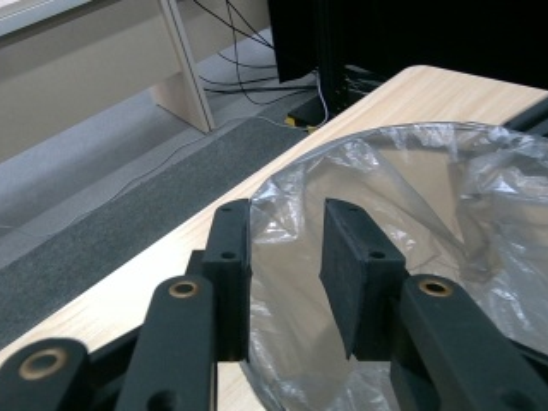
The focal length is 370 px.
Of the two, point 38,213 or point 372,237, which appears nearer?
point 372,237

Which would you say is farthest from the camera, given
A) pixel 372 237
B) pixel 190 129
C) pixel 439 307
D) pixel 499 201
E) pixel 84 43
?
pixel 190 129

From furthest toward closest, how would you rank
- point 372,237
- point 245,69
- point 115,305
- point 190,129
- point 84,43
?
point 245,69 → point 190,129 → point 84,43 → point 115,305 → point 372,237

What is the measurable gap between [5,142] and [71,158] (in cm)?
61.2

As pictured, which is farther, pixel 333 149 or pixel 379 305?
pixel 333 149

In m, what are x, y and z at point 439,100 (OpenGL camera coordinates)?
(0.216, 0.138, -0.495)

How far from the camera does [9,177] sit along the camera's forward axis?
5.972ft

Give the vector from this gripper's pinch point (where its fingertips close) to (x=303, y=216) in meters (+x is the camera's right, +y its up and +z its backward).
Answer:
(0.009, 0.002, -0.057)

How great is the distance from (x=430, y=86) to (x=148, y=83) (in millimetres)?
1263

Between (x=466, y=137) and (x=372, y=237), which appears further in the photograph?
(x=466, y=137)

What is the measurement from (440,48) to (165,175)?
1.149 meters

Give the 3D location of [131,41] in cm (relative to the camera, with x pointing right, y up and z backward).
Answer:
(-53.6, 61.4, -136.7)

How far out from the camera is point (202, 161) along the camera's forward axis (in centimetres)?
162.2

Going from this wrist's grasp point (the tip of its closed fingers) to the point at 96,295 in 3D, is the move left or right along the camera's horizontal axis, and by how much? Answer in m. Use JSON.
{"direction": "left", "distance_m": 0.180}

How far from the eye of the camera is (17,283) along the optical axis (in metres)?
1.277

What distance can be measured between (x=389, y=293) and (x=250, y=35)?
5.895ft

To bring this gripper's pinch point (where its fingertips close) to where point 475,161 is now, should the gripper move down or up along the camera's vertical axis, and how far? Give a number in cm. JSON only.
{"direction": "up", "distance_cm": 2.9}

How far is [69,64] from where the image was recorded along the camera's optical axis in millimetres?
1263

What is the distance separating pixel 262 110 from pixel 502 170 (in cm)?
173.3

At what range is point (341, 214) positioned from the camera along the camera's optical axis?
9.8cm

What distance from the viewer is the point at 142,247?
1.315 metres

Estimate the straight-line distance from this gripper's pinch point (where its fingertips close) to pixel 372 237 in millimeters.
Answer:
33

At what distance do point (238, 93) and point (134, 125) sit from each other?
1.948 feet

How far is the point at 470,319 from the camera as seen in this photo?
2.44 inches

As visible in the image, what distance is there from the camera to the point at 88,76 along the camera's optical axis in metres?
1.322

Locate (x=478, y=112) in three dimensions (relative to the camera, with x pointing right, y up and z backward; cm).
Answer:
(24.9, 11.4, -46.2)

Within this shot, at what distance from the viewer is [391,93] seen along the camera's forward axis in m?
0.527
